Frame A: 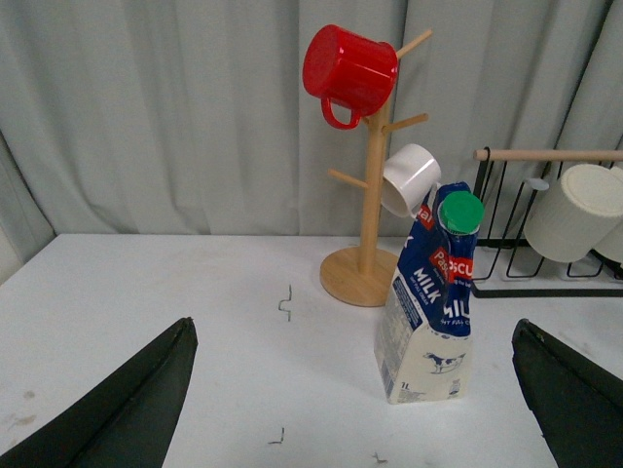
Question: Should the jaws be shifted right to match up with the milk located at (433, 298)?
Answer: Yes.

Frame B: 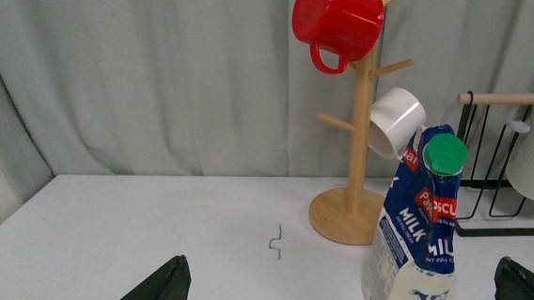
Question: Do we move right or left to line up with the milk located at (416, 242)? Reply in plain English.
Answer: My answer: right.

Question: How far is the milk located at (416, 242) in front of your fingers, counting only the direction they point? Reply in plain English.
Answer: Approximately 0.17 metres.

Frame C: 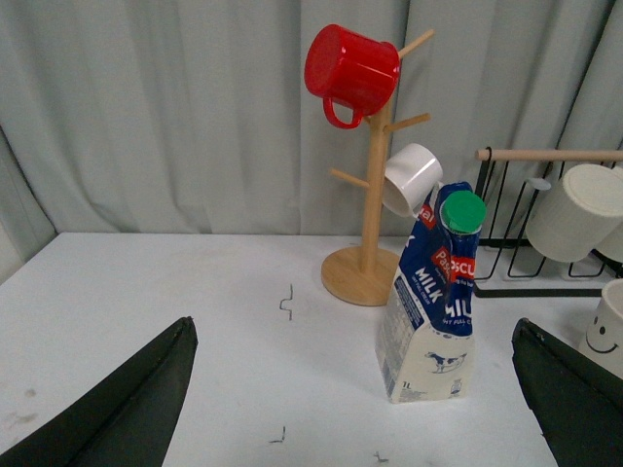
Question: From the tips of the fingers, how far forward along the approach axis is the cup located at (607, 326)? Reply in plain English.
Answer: 0.20 metres.

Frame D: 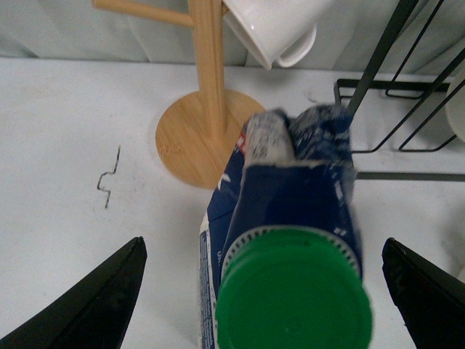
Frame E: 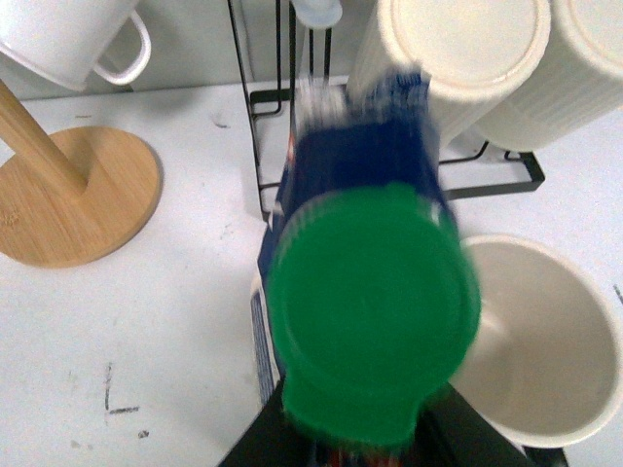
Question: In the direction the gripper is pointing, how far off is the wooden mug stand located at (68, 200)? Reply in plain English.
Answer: About 0.18 metres, forward only.

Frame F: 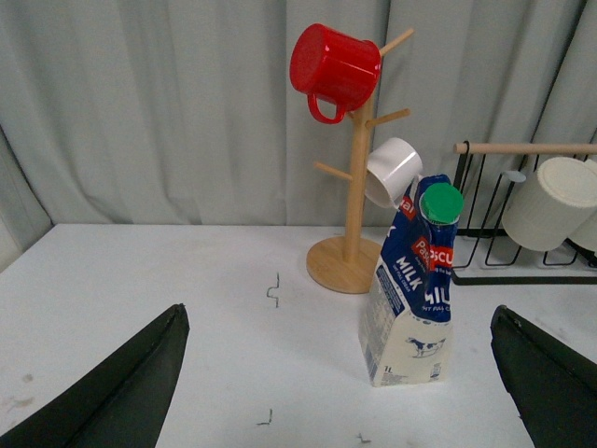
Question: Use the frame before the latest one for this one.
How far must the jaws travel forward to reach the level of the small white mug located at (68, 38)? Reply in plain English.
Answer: Approximately 0.14 metres.

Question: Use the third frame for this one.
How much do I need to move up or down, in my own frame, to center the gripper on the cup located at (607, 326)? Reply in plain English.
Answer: Target offset 0.19 metres down.

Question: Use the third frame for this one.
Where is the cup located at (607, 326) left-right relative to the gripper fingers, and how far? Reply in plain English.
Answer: Roughly 0.27 metres right for the cup located at (607, 326).

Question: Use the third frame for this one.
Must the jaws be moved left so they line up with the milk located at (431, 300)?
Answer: No.

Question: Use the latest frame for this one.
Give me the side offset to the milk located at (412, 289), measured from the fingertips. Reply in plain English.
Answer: Maybe 0.09 metres right.

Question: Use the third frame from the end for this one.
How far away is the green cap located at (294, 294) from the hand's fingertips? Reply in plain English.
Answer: It's 0.05 metres.

